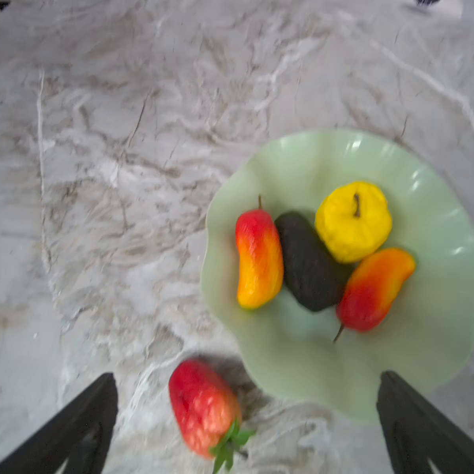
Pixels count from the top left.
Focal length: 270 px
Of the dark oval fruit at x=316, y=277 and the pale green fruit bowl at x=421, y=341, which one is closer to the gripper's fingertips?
The dark oval fruit.
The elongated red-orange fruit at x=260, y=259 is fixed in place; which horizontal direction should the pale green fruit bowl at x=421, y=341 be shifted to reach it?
Left.
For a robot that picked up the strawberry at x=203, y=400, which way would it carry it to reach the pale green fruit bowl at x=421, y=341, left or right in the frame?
Right.
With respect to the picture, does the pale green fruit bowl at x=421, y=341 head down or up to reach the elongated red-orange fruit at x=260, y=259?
Up.
